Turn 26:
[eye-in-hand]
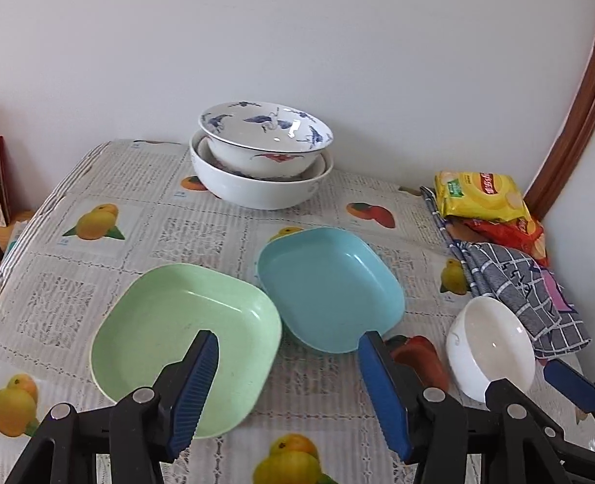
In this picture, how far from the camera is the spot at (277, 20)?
0.373 meters
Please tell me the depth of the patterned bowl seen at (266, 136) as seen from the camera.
0.455 meters
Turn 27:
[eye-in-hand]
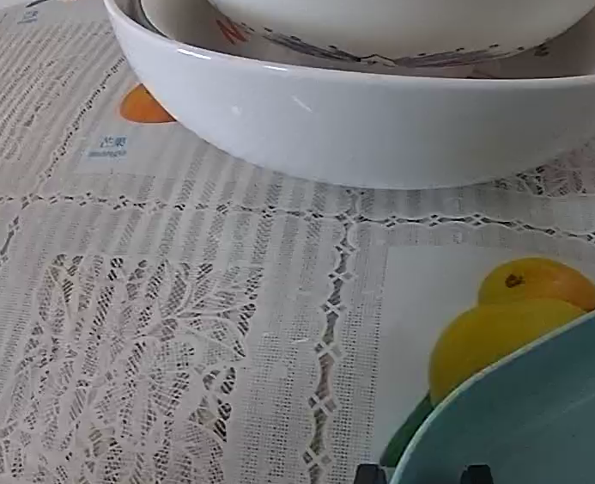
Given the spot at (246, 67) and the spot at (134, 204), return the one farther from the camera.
the spot at (134, 204)
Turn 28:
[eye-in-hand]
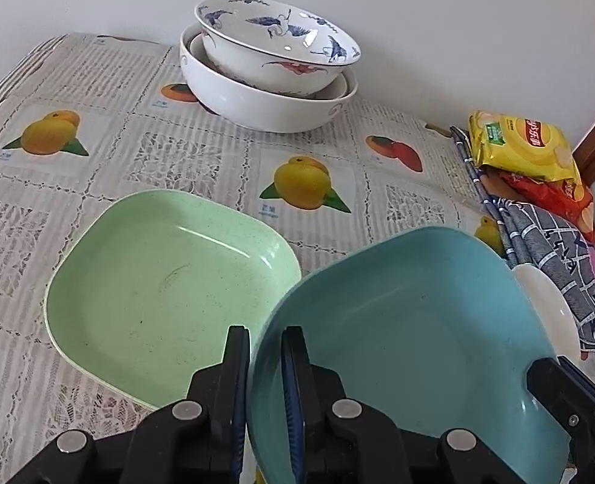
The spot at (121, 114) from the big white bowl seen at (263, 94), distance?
0.146 meters
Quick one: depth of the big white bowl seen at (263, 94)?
0.303 meters
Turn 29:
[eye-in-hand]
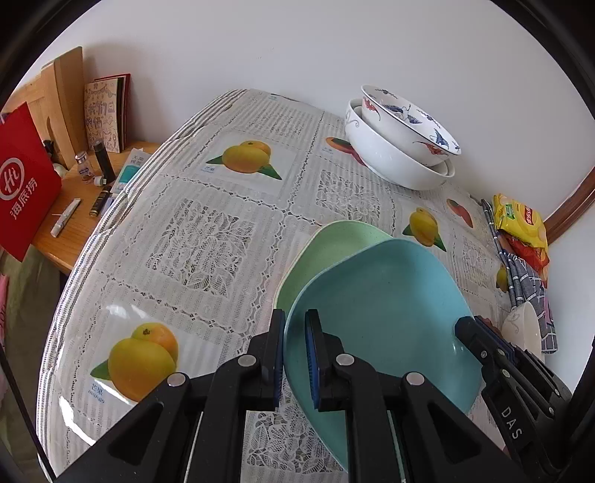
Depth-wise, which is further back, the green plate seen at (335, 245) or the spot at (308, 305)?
the green plate seen at (335, 245)
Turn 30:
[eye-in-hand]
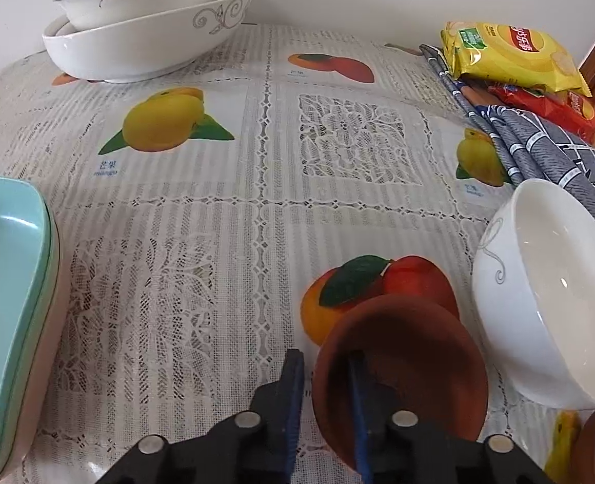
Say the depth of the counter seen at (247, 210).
0.162 meters
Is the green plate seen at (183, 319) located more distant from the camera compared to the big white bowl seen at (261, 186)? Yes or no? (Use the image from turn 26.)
no
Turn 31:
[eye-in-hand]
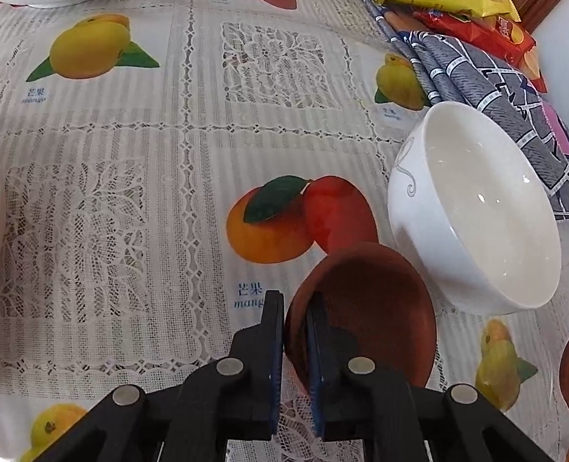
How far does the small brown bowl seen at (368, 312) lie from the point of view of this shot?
0.133 meters
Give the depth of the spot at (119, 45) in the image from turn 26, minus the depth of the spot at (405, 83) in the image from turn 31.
0.098 meters
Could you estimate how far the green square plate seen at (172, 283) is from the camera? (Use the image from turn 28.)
0.237 meters
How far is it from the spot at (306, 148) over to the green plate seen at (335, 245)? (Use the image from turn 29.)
0.173 meters
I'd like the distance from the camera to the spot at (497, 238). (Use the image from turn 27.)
0.160 meters
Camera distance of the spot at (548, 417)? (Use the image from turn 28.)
0.132 meters
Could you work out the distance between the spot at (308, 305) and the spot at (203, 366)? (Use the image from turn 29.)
0.092 meters
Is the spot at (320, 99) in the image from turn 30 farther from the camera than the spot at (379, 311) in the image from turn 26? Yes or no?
no
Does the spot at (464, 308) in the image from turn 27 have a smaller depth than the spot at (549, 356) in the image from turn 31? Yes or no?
yes
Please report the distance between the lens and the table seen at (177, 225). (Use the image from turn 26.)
0.341 meters
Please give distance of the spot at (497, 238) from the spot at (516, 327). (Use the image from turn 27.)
0.037 meters
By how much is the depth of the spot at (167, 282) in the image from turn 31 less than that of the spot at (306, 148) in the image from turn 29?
0.151 meters
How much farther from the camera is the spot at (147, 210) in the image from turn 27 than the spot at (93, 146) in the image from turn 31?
0.030 meters
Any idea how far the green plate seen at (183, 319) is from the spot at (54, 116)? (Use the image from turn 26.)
0.516 meters
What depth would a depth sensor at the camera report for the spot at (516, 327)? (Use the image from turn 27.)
0.133 meters
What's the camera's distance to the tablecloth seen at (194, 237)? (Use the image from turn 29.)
0.185 meters
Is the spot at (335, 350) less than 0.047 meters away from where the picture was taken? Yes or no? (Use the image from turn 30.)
no
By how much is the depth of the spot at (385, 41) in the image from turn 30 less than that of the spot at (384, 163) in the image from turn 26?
0.201 meters
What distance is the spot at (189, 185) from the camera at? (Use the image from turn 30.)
0.166 meters
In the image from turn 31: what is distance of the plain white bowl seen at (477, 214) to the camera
0.192 meters
